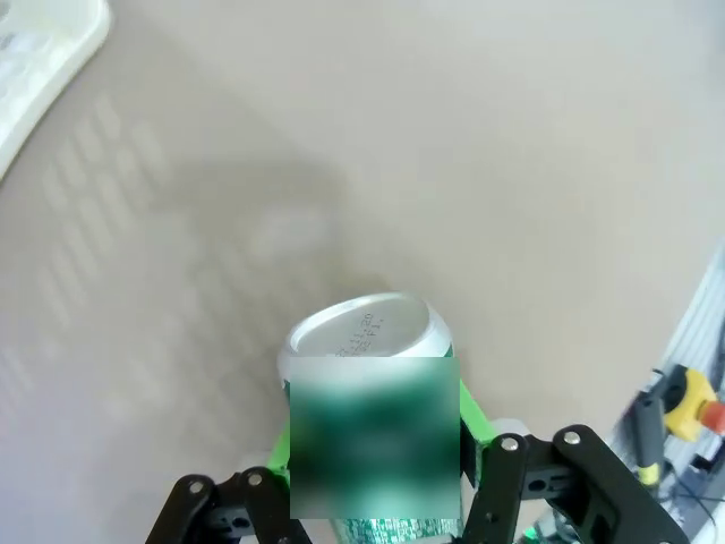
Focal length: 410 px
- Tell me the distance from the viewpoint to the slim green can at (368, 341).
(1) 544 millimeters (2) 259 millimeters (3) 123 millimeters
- (3)
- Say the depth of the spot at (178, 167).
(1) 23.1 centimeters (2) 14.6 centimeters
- (2)
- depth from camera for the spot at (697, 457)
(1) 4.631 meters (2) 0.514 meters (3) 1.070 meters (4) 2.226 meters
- (2)
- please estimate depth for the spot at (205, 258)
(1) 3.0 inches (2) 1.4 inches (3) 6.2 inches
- (3)
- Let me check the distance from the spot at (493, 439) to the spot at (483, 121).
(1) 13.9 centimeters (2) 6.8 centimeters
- (1)
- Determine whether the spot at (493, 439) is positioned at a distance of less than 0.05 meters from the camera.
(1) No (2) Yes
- (1)
